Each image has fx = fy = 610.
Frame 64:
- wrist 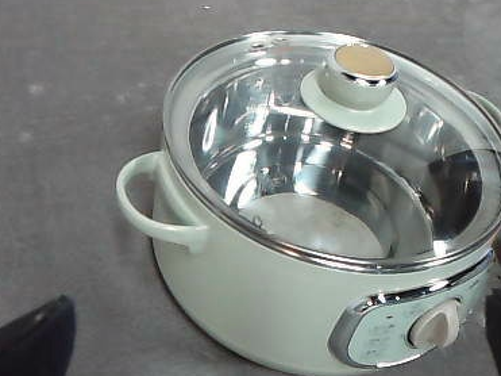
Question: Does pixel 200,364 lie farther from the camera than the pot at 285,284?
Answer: Yes

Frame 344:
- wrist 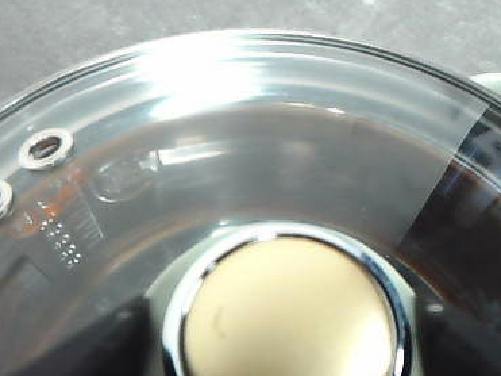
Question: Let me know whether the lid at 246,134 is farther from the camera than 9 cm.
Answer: Yes

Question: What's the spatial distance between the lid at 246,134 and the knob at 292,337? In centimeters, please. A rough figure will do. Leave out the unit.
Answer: 11

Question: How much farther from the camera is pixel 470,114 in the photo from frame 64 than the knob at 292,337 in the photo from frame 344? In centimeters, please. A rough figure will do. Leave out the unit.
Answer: 35

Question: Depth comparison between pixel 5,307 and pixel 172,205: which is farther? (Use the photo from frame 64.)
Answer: pixel 5,307

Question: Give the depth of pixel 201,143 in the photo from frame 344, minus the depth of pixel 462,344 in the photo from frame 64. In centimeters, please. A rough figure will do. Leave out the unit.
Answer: -26

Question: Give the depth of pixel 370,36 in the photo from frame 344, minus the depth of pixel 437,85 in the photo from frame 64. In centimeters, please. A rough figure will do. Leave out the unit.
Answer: -8

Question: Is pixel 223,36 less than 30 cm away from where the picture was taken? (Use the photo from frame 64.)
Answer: No

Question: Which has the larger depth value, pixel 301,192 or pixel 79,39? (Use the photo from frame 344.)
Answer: pixel 79,39

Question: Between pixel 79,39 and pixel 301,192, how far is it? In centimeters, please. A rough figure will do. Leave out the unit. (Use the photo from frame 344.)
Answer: 23

